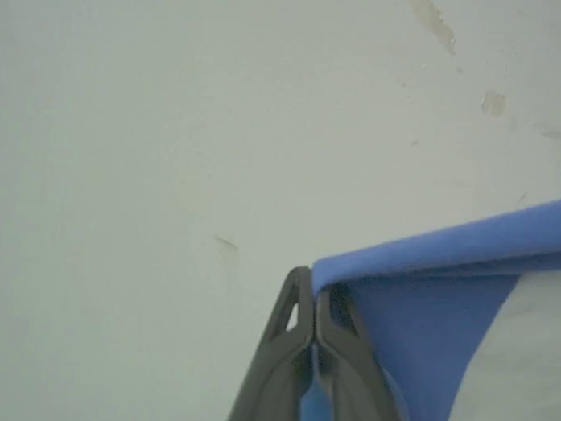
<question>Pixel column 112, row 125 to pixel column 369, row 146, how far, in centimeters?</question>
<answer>15.9 centimeters.</answer>
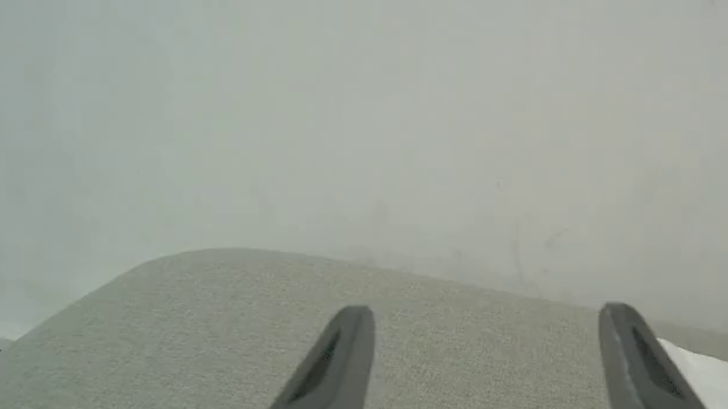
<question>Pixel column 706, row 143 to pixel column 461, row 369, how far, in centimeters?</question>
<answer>29.9 centimeters.</answer>
